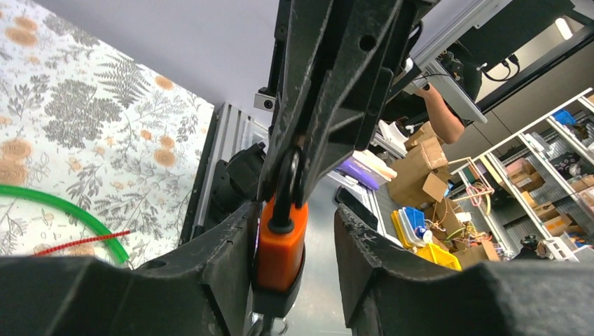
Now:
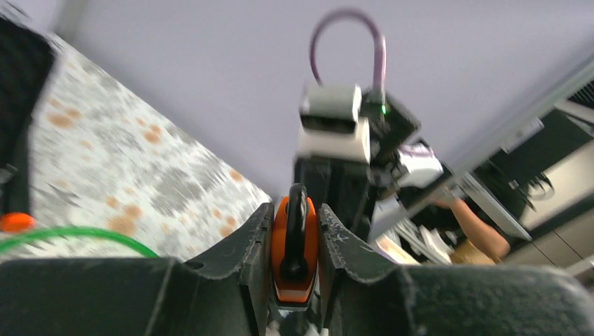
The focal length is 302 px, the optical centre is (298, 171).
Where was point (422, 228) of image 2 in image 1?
[381, 123]
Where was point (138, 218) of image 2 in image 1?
[28, 157]
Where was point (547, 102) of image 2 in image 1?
out of view
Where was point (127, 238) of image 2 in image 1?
[14, 188]
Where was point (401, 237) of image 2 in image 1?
hidden
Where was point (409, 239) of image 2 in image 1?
hidden
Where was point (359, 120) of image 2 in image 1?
out of view
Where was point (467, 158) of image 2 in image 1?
[438, 39]
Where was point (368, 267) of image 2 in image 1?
on the gripper
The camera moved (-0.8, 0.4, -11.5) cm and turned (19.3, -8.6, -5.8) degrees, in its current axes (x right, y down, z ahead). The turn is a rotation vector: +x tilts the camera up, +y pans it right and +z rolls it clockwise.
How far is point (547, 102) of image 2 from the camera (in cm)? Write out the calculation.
Match in image 1: out of view, so can't triangulate
Depth ≈ 70.6 cm
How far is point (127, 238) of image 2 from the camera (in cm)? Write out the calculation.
Match in image 1: (14, 188)
Lens distortion: small
Corrected for the turn = (14, 188) rotated by (-19.3, 8.6, 5.8) degrees = (71, 261)
Parallax in x = 71 − 127 = -56 px
Pixels from centre = 71 − 298 = -227 px
Depth = (focal length × move right − pixels from centre × move ahead) / parallax = (302 × (-0.8) − (-227) × (-11.5)) / (-56) = (-241.6 − 2610.5) / (-56) = -2852.1 / (-56) = 50.9 cm
